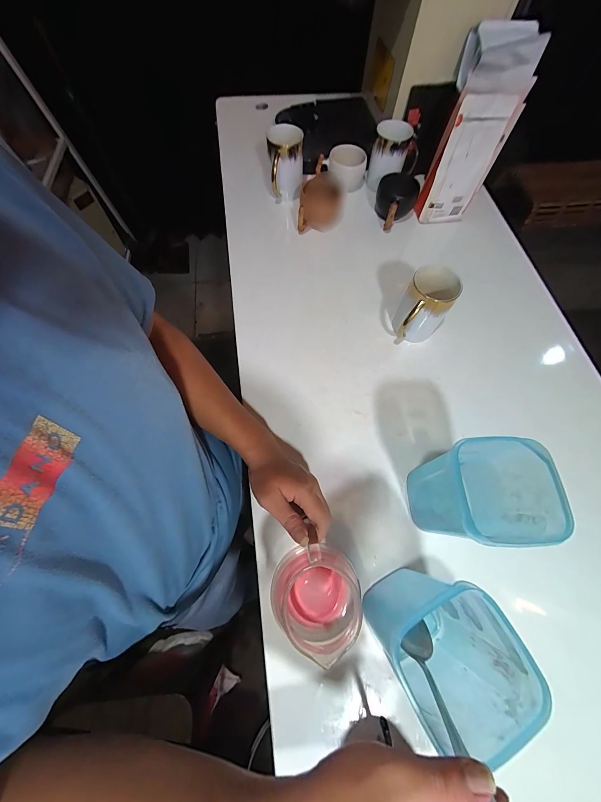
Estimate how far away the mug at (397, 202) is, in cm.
62.0
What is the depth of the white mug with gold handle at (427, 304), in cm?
47.2
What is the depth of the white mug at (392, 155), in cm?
63.5
